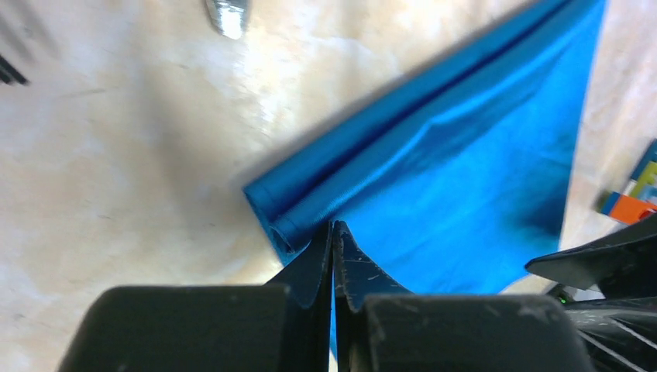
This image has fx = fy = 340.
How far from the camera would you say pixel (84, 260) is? Maybe 102 millimetres.
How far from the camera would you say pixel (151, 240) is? Maybe 112 millimetres.
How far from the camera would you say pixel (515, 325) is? Maybe 31 millimetres.
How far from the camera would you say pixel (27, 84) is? Maybe 79 millimetres.
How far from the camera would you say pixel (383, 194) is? Maybe 170 millimetres.
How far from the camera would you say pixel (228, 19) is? Maybe 96 millimetres.
